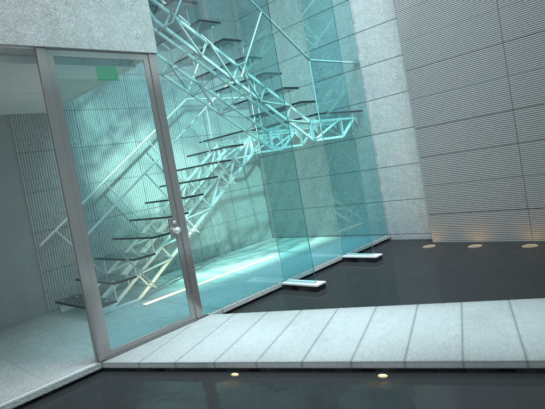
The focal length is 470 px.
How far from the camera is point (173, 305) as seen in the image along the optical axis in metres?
3.49

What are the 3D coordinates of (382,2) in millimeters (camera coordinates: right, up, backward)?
(1230, 2071, -5277)

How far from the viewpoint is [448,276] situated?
149 inches

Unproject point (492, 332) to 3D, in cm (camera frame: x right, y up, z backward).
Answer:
(115, -76, -248)

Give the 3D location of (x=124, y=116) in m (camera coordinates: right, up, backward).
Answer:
(-1.05, 0.51, -3.35)

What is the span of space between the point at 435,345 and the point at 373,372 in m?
0.35

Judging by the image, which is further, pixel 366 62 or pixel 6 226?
pixel 366 62

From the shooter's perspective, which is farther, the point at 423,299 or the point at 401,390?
the point at 423,299

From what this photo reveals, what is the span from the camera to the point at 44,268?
187 inches

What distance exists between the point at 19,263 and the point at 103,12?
268 centimetres

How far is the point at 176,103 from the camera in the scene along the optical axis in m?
3.67

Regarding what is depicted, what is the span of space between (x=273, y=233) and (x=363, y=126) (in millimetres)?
1957

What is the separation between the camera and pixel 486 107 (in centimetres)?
451

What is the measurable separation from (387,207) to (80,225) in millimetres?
3676

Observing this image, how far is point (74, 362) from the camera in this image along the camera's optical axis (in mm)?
3134

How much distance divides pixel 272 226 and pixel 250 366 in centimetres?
178

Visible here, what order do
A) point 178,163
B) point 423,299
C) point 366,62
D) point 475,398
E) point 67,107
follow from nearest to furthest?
1. point 475,398
2. point 67,107
3. point 423,299
4. point 178,163
5. point 366,62

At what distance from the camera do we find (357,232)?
190 inches

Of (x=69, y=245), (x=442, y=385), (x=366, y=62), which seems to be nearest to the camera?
(x=442, y=385)

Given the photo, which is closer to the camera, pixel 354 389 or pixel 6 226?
pixel 354 389

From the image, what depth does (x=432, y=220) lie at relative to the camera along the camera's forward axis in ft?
16.6

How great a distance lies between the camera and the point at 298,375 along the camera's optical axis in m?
2.51

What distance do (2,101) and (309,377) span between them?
11.2 ft
